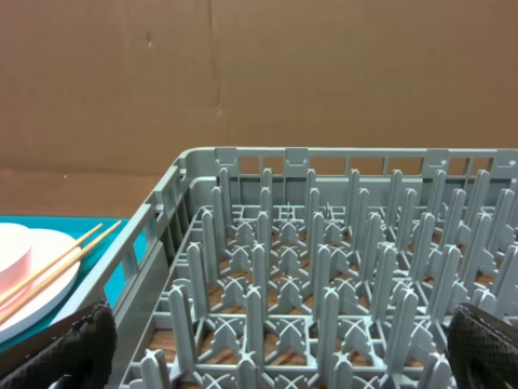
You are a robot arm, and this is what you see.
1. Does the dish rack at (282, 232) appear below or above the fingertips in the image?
above
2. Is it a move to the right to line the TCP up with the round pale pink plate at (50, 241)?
no
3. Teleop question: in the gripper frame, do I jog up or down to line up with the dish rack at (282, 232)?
down
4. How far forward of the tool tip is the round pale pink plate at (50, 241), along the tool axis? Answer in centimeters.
roughly 26 cm
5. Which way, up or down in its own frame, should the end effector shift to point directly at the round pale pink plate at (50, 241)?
down
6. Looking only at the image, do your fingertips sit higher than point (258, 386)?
yes
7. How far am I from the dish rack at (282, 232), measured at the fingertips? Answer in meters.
roughly 0.32 m
